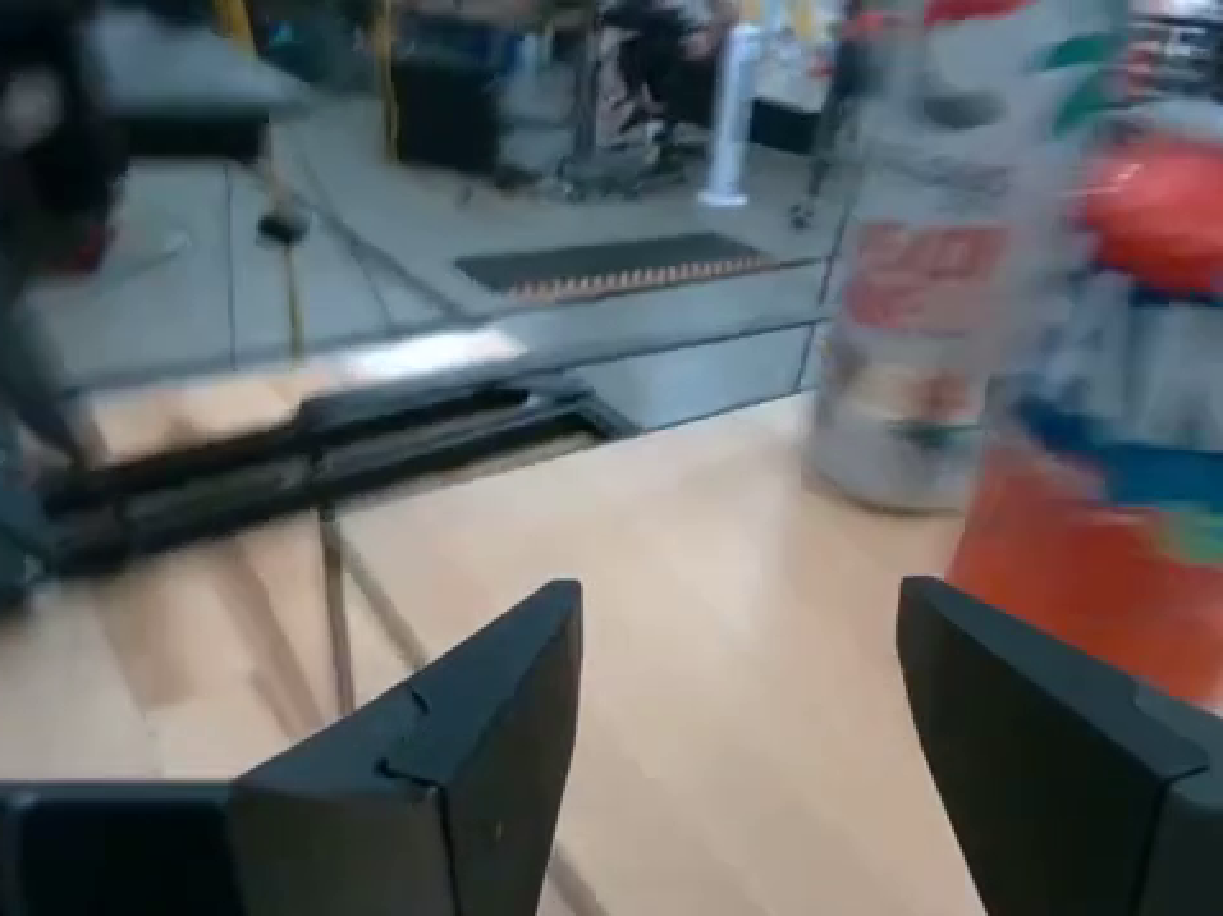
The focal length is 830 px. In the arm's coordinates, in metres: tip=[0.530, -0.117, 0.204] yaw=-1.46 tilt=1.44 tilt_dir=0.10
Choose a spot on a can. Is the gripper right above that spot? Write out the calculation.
Can: at (1221, 385)
Going straight down, the gripper lands at: (695, 907)
Offset right in the image ≈ 0.093 m
Offset up in the image ≈ 0.061 m
Image right, in the arm's axes = (cos(yaw), sin(yaw)) = (cos(-1.46), sin(-1.46)) = (0.111, -0.994)
Image up, in the arm's axes = (-sin(yaw), cos(yaw)) = (0.994, 0.111)
Move = offset right × image right + offset up × image up = 0.093 × (0.111, -0.994) + 0.061 × (0.994, 0.111) = (0.071, -0.086) m
Target = tip + move = (0.530, -0.117) + (0.071, -0.086) = (0.601, -0.203) m
Length of the move = √(0.071² + (-0.086)²) = 0.112 m
Lined up (within 0.02 m)? 0.112 ≥ 0.02, so no
